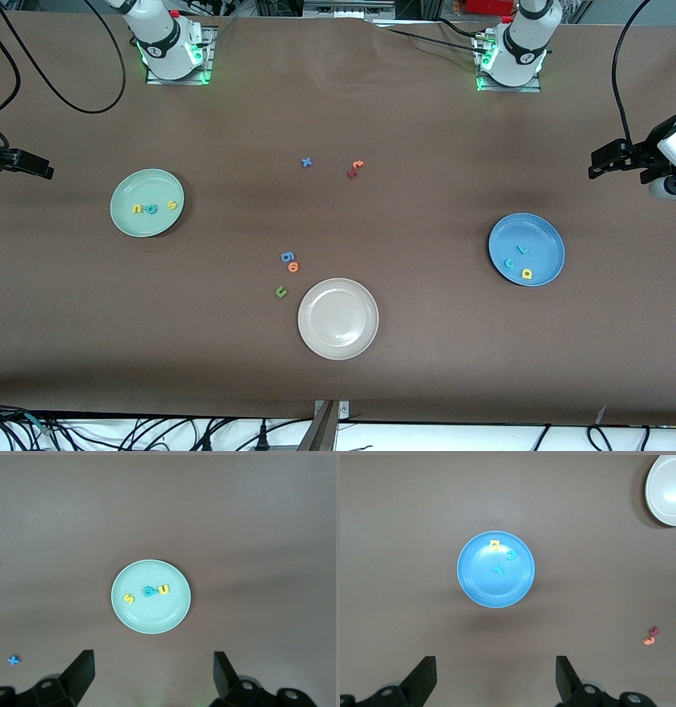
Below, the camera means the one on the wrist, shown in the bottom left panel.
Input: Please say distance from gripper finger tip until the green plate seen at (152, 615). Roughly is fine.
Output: roughly 38 centimetres
